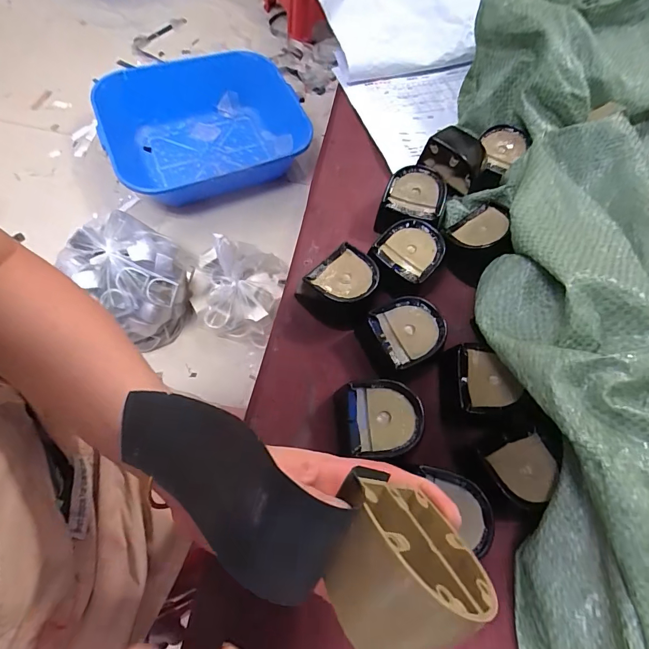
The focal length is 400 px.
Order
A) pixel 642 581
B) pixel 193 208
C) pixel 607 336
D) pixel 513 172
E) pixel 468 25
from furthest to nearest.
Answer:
pixel 193 208, pixel 468 25, pixel 513 172, pixel 607 336, pixel 642 581

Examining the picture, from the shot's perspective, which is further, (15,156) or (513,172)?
(15,156)

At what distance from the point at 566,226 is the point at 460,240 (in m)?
0.085

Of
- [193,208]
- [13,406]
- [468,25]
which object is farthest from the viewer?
[193,208]

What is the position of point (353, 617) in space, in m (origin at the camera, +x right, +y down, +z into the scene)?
(0.011, 0.115, 0.156)

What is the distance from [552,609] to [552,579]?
15 millimetres

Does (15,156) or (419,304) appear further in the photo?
(15,156)

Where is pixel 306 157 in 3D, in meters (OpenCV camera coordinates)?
(-0.056, -0.528, 1.255)

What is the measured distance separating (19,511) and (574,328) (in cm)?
39.7

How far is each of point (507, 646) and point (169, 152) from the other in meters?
1.465

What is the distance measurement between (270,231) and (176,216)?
1.000 ft

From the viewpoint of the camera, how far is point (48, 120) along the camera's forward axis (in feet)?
4.466

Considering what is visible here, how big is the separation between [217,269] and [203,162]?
20.61 inches

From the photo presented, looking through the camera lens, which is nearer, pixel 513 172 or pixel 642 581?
pixel 642 581

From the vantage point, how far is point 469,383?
0.316 m

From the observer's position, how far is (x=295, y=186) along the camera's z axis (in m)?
1.301

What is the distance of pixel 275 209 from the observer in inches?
50.06

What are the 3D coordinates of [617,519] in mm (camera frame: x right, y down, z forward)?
(151, 101, 206)

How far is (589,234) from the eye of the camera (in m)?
0.291

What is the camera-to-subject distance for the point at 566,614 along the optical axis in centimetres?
23.1

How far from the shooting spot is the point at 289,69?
1514 millimetres

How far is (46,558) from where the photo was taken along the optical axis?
29.0 cm

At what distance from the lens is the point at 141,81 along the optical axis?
130.1cm
